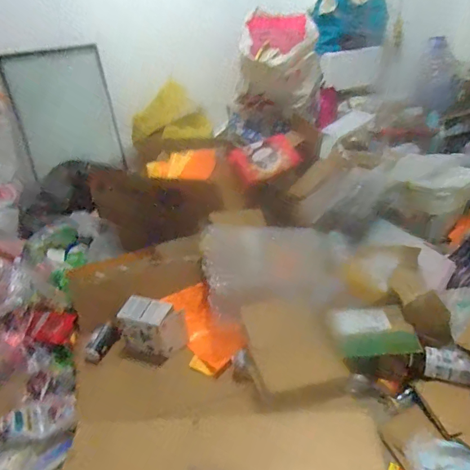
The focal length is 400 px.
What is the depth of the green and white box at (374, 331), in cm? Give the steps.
Edge pixels: (329, 333), (413, 328)
Physical size ~ 21.7 cm
Size in pixels = sqrt((413 - 329)**2 + (333 - 328)**2) = 84 px
Depth = focal length * physical size / size in pixels = 400 * 21.7 / 84 = 103.3 cm
